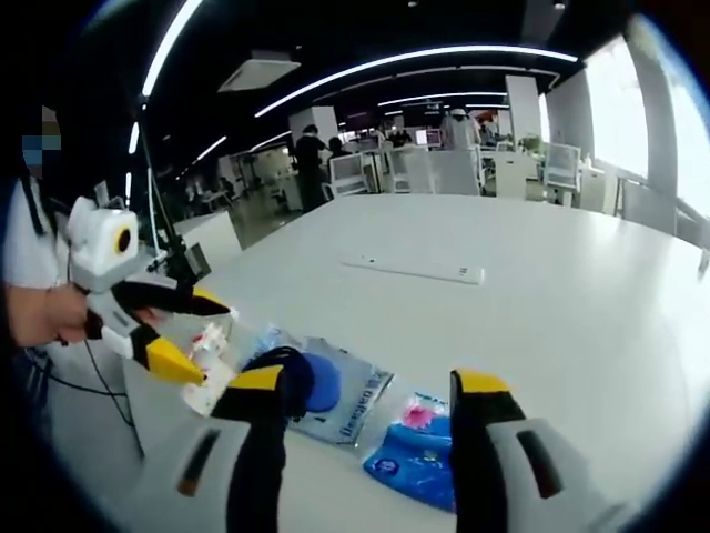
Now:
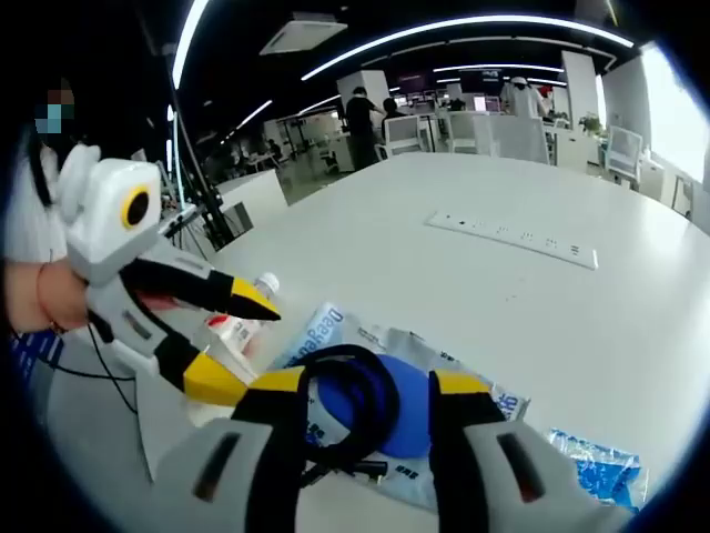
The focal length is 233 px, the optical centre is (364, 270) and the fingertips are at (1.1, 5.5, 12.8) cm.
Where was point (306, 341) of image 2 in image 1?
[258, 348]
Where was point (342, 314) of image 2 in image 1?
[280, 330]
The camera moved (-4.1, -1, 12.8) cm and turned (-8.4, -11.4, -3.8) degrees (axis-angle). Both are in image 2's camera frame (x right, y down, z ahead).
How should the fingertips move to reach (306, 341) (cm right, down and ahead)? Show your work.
Same point in image 1: (258, 348)
Lens distortion: too large to triangulate
Estimated depth ≈ 21.3 cm
Right of the camera ≈ -5.6 cm
Down from the camera ≈ 6.9 cm
Offset = (right, down, depth) - fingertips = (-5.6, 6.9, 21.3) - (1.1, 5.5, 12.8) = (-6.7, 1.4, 8.5) cm
Between the fingers? no
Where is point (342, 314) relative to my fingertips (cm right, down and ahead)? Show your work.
Same point in image 1: (280, 330)
Lens distortion: too large to triangulate
Estimated depth ≈ 23.2 cm
Right of the camera ≈ -2.3 cm
Down from the camera ≈ 4.5 cm
Offset = (right, down, depth) - fingertips = (-2.3, 4.5, 23.2) - (1.1, 5.5, 12.8) = (-3.4, -1.0, 10.4) cm
Between the fingers? no
